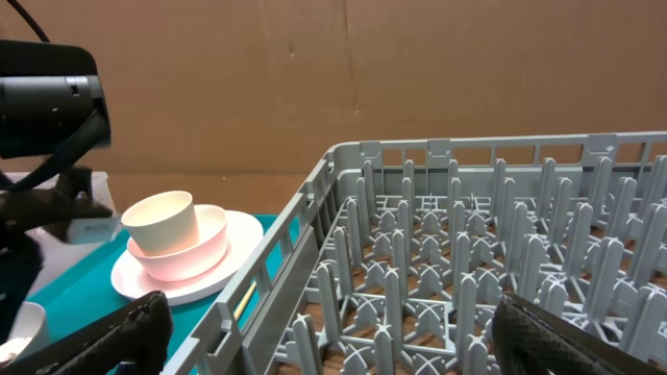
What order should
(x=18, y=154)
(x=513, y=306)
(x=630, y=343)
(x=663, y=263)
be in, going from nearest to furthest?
(x=513, y=306)
(x=18, y=154)
(x=630, y=343)
(x=663, y=263)

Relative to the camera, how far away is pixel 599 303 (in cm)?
26.6

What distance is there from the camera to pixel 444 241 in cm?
40.5

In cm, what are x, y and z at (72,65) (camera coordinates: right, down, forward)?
(-16.2, -7.6, 21.0)

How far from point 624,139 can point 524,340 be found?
1.457 feet

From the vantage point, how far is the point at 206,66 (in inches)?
24.97

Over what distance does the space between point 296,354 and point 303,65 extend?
0.460 m

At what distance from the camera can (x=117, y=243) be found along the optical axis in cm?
49.7

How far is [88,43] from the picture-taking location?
2.284 ft

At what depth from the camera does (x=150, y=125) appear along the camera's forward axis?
742 millimetres

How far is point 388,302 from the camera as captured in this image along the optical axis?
0.858 ft

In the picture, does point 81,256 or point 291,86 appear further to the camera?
point 291,86

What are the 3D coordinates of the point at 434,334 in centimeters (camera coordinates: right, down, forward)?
(8.8, 12.6, 28.5)

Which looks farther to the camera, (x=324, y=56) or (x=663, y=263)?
(x=324, y=56)

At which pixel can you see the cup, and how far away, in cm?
(158, 222), 35.5 cm

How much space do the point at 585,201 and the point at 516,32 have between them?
24.9 cm

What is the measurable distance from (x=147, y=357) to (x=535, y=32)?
568 mm

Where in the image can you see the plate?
(236, 265)

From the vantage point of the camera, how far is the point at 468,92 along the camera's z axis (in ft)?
1.724
